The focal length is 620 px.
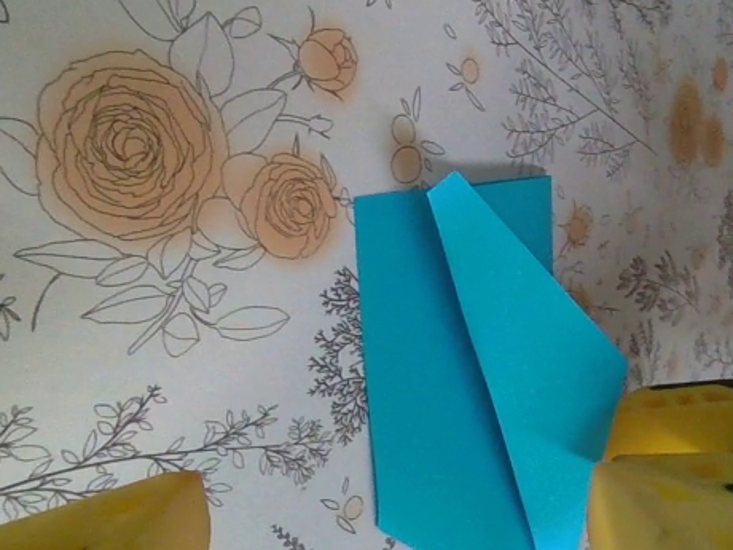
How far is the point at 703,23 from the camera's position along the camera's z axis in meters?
0.323

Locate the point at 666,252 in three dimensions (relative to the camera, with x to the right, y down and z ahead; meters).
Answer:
(0.157, -0.012, 0.317)

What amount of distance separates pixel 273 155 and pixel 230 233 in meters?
0.022

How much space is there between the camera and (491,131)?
0.210 meters

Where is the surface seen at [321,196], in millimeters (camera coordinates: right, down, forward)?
(-12, -21, 164)

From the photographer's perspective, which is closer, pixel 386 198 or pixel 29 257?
pixel 29 257

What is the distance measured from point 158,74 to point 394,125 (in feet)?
0.231

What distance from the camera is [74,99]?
122 mm

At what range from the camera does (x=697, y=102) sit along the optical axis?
32.7 centimetres

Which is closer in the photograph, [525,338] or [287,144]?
[287,144]

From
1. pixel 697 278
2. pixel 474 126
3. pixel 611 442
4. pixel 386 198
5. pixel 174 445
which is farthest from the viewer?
pixel 697 278

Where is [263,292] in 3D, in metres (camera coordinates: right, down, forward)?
(-0.025, 0.004, 0.155)

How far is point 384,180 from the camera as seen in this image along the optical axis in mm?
179

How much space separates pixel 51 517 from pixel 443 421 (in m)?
0.142

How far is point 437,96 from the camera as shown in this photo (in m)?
0.190

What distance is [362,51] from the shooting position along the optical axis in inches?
6.65

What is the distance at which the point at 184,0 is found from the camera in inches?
5.29

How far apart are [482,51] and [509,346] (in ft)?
0.317

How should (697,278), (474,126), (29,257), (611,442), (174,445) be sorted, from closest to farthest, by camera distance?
(29,257) < (174,445) < (474,126) < (611,442) < (697,278)

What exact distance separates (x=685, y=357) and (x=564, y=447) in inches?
6.69

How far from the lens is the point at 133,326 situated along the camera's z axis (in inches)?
5.28

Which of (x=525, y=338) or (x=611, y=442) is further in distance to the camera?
(x=611, y=442)

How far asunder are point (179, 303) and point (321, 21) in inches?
3.13
